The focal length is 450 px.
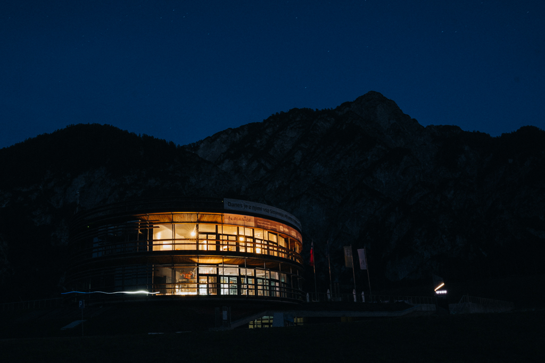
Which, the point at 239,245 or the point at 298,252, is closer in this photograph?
the point at 239,245

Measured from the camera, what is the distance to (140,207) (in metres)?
42.0

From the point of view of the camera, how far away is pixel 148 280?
36.5 m

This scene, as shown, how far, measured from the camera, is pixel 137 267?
122 feet

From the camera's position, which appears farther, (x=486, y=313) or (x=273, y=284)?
(x=273, y=284)

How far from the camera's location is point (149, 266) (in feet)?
120

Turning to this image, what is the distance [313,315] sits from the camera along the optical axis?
4300 cm

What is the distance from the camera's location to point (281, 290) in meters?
42.1

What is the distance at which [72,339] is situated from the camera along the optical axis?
1938 centimetres

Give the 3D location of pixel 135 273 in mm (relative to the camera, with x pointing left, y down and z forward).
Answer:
(11246, 7585, 37000)

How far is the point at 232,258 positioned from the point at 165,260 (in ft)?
18.3

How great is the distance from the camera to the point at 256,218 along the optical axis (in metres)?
41.7

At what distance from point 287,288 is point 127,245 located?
1494 centimetres

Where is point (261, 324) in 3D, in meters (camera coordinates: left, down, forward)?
(1.03, 13.48, 42.28)

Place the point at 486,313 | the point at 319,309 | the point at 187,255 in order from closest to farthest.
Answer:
the point at 486,313 → the point at 187,255 → the point at 319,309

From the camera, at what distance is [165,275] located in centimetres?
3809

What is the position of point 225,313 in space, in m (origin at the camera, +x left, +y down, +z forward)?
(3.34, 9.51, 32.22)

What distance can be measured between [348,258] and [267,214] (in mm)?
20360

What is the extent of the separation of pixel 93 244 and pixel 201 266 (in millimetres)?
11412

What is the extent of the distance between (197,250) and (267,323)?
12362mm

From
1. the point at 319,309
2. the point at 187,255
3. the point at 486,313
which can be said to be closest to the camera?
the point at 486,313

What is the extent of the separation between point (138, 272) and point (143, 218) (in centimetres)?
476

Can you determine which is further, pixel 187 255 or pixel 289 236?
pixel 289 236
